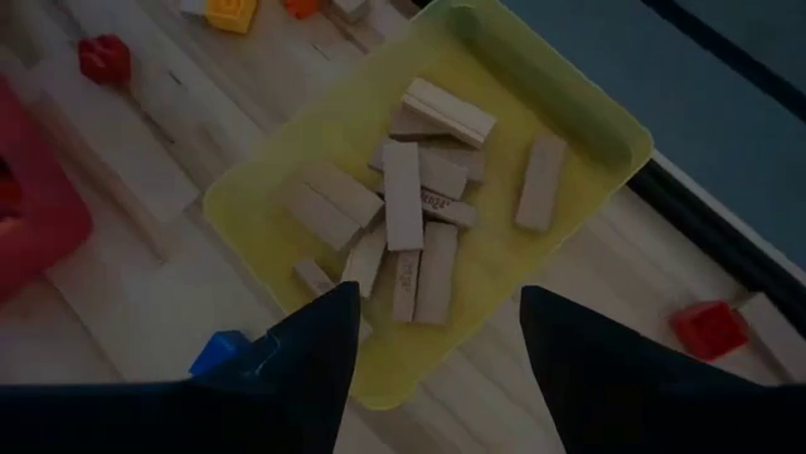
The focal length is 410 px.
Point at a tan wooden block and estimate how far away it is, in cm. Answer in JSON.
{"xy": [401, 158], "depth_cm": 29.5}
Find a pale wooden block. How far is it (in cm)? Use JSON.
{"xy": [348, 194], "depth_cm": 30.6}
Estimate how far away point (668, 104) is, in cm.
127.1
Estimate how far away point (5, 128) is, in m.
0.311
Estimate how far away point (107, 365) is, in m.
0.313
